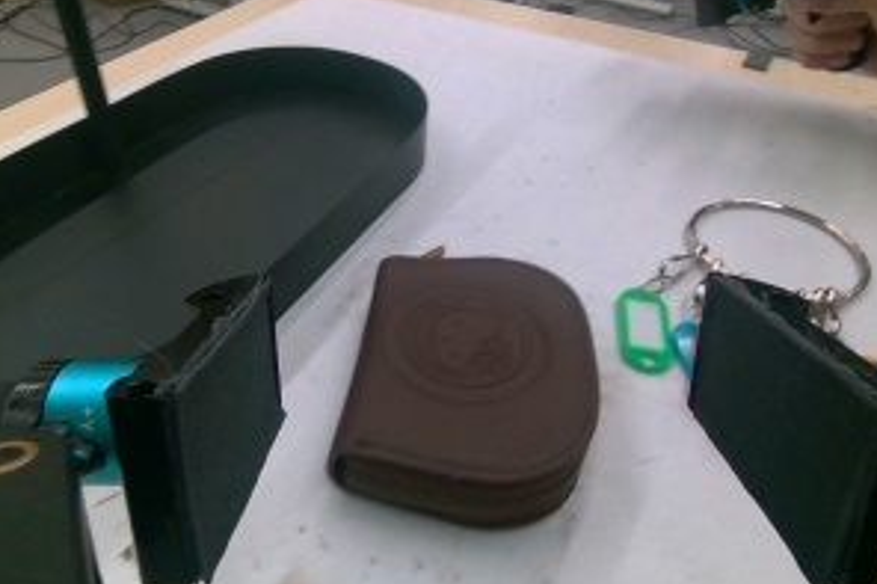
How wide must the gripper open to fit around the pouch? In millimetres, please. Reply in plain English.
Roughly 82 millimetres.
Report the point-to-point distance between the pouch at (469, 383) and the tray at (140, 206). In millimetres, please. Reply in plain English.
I get 210 millimetres.
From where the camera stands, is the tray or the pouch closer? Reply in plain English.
The pouch, by the look of it.
